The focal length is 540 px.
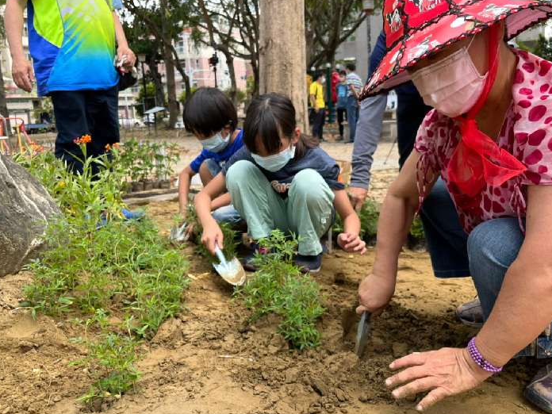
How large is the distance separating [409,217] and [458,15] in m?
0.84

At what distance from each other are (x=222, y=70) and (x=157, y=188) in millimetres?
66181

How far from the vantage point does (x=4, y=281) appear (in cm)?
231

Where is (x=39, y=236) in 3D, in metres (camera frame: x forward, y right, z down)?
(2.50, -1.11, 0.14)

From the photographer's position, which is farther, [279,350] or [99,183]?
[99,183]

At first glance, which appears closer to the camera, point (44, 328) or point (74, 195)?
point (44, 328)

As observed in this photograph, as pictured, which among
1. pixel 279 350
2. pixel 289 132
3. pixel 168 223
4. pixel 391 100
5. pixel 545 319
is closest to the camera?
pixel 545 319

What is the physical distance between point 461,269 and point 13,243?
191 cm

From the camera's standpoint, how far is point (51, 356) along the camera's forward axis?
1902 mm

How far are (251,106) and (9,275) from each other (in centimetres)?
135

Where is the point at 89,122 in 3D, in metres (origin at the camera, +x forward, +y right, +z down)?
(3.51, -1.22, -0.55)

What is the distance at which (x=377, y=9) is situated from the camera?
18531 mm

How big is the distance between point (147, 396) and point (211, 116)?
175cm

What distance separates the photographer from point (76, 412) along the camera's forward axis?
160cm

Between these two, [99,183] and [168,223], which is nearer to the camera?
[99,183]

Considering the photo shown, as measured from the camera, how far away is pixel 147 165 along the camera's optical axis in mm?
4867

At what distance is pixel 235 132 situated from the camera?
3264mm

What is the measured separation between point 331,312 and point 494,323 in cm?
96

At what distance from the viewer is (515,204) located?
150 centimetres

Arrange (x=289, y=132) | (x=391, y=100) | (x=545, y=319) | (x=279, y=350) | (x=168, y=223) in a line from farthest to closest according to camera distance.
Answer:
(x=391, y=100)
(x=168, y=223)
(x=289, y=132)
(x=279, y=350)
(x=545, y=319)

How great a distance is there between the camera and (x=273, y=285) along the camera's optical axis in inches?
85.2

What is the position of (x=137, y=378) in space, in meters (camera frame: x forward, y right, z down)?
(1.68, -0.44, 0.54)

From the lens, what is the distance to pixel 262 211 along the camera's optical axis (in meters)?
2.80
